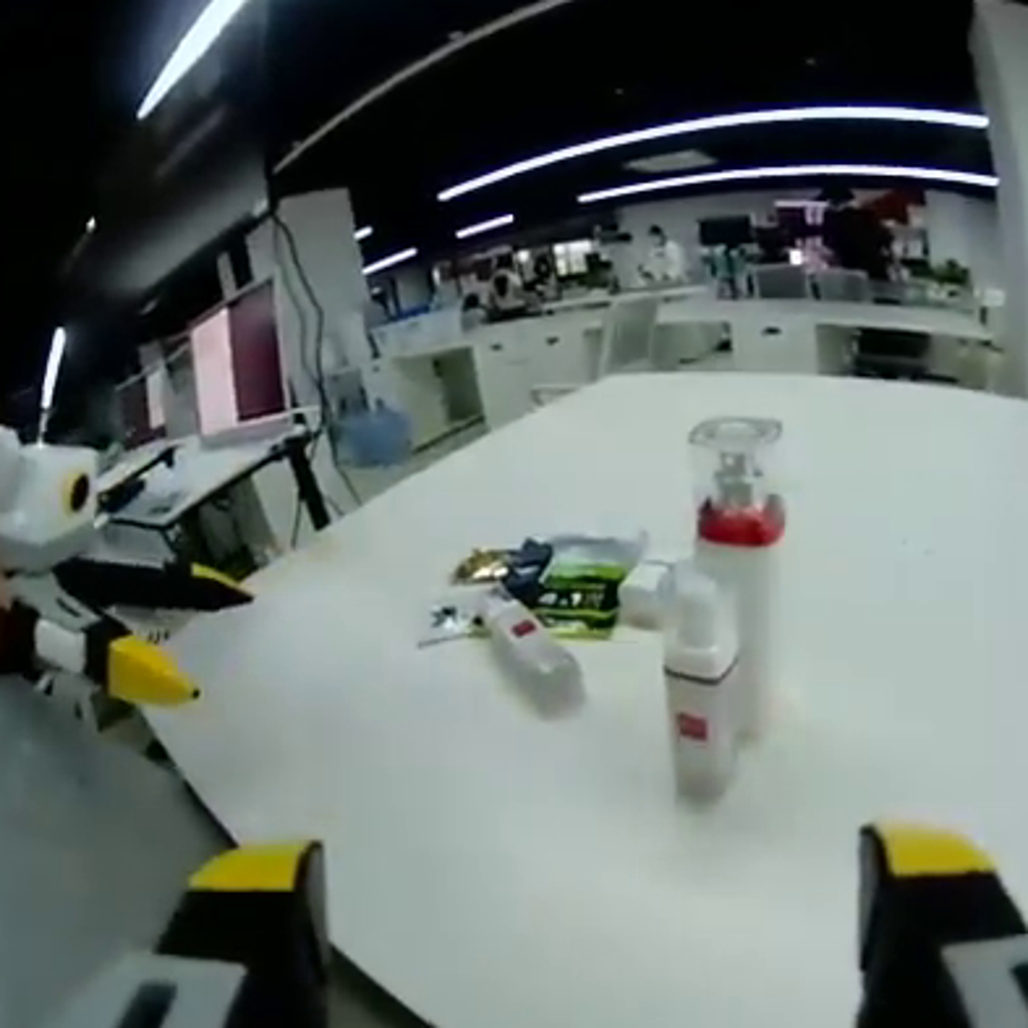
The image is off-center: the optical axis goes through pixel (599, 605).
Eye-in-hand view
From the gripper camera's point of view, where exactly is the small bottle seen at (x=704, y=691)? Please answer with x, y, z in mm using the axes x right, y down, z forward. 47, 40, 221
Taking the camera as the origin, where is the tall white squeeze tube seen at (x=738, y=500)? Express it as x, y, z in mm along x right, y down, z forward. 64, -41, 228
